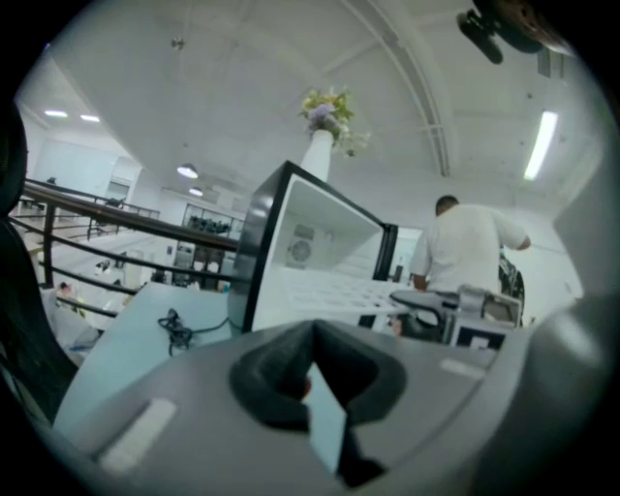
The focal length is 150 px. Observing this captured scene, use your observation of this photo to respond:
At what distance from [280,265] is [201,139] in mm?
4273

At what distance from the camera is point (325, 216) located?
46.5cm

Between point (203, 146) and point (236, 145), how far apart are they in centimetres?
94.4

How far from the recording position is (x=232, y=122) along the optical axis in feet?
7.431

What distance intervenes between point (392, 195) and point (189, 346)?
3.962 metres

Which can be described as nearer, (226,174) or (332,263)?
(332,263)

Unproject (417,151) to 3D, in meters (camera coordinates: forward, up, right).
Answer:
(2.256, 1.983, 2.166)

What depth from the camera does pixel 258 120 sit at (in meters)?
2.276

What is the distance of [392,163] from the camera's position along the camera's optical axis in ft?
9.279

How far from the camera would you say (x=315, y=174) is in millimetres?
401

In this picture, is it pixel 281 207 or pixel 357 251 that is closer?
pixel 281 207

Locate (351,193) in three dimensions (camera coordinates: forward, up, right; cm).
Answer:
(371.9, 149.6, 108.9)

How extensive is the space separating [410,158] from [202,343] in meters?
3.959

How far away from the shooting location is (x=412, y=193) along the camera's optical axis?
2.840 m

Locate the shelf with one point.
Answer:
(354,291)

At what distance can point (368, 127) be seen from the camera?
2.136 metres

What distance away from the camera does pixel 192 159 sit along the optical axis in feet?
10.220

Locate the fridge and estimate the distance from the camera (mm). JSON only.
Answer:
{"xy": [310, 251], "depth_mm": 563}
